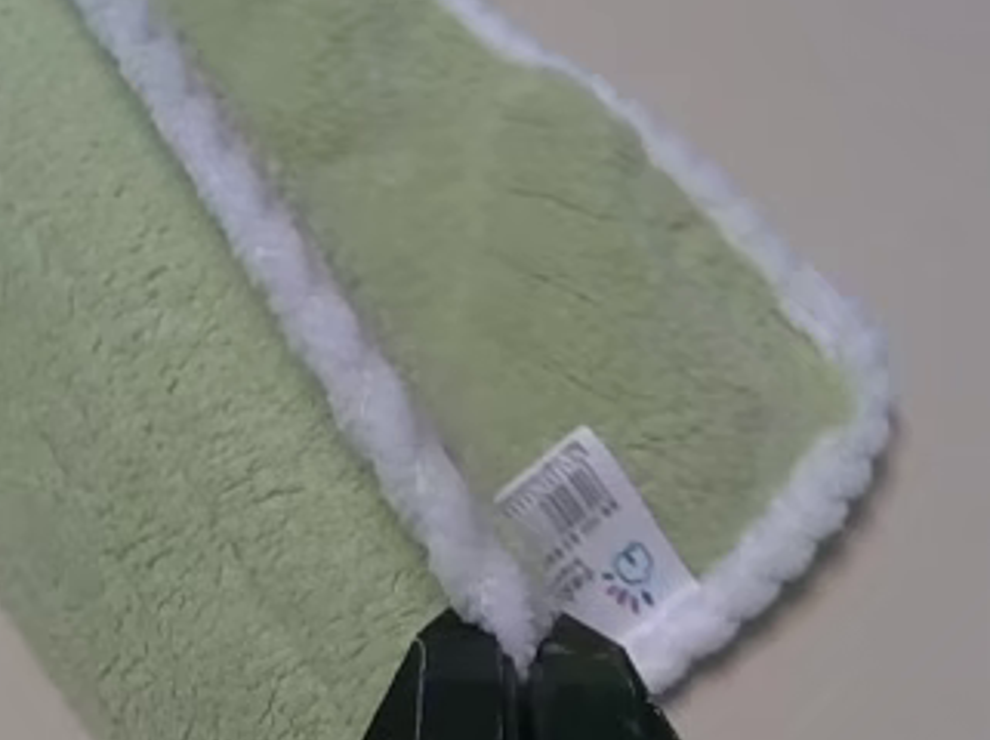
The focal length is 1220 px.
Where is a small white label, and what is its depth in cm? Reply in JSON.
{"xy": [593, 519], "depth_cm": 16.6}
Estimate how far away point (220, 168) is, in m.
0.18
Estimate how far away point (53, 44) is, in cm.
19.7
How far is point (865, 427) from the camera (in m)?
0.17
